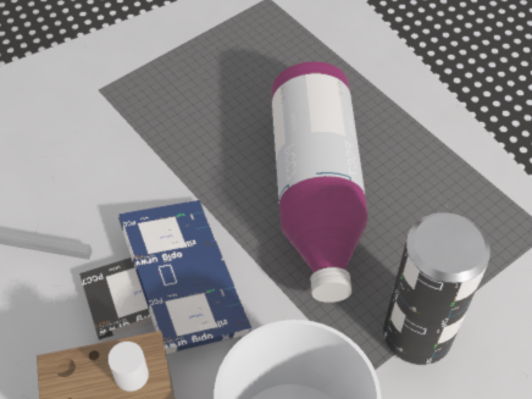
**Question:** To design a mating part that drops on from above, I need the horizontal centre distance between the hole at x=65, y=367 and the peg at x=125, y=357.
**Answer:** 46 millimetres

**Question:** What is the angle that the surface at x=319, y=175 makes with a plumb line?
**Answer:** 83 degrees

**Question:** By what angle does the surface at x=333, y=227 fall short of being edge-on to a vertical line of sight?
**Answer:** 61 degrees

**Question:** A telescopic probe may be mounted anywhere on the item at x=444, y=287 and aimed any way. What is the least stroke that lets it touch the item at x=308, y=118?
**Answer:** 29 millimetres

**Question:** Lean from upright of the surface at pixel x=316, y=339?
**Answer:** 1 degree

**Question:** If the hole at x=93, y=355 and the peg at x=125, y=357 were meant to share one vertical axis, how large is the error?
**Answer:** 31 millimetres

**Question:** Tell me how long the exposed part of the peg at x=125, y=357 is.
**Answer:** 28 millimetres

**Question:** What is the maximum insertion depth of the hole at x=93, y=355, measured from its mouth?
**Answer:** 7 millimetres

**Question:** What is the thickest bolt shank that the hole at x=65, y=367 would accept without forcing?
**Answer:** 14 millimetres

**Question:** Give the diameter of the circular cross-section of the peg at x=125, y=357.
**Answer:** 23 millimetres

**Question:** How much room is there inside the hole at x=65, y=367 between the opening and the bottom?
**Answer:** 4 millimetres

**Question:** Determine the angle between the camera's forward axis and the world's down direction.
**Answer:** 36 degrees

